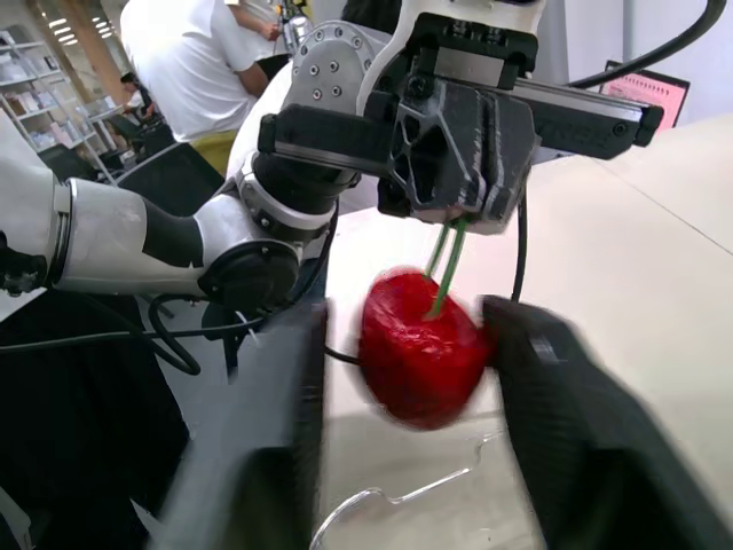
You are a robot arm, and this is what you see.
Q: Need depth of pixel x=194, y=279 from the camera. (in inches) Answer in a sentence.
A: The distance between the lens and pixel x=194, y=279 is 11.3 inches.
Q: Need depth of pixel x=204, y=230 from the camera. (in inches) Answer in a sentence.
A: The distance between the lens and pixel x=204, y=230 is 11.4 inches.
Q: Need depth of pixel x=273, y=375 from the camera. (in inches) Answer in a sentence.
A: The distance between the lens and pixel x=273, y=375 is 2.6 inches.
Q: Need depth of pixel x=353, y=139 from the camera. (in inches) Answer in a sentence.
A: The distance between the lens and pixel x=353, y=139 is 5.4 inches.
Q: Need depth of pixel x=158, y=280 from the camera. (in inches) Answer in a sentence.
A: The distance between the lens and pixel x=158, y=280 is 10.8 inches.
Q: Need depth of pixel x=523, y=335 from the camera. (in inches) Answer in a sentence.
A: The distance between the lens and pixel x=523, y=335 is 3.0 inches.
